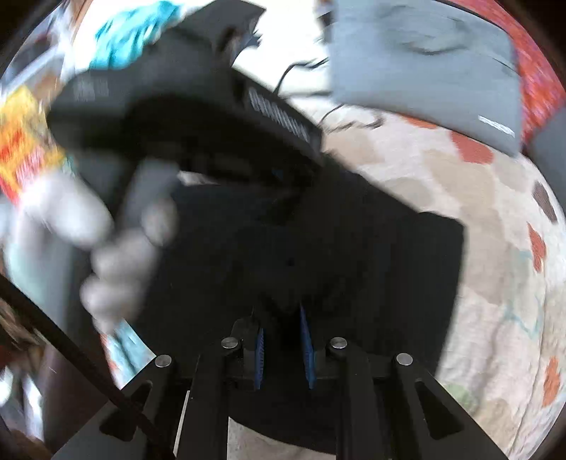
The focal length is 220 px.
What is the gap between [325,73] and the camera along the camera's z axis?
312mm

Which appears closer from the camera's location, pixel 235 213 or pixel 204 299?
pixel 204 299

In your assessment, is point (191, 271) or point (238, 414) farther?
point (191, 271)

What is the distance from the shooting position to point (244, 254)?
17.5 centimetres

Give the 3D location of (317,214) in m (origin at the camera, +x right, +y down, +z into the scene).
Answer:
(0.030, -0.023, 0.174)

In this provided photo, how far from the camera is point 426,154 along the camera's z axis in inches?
8.70

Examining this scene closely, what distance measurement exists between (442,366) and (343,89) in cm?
41.5

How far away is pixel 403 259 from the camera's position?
14.6 cm

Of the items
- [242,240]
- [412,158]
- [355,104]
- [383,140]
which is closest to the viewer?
[242,240]

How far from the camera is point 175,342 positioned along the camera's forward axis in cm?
14.8

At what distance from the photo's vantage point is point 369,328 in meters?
0.12

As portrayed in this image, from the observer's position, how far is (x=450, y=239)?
0.487 ft

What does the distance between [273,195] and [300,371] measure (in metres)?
0.14

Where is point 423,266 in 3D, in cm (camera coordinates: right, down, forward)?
(10.9, 1.8, 14.0)

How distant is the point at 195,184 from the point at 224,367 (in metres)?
0.21

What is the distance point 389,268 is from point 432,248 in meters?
0.05

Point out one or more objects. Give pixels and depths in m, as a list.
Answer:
- pants (389, 265): 0.146 m

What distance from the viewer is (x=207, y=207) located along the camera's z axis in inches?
8.19
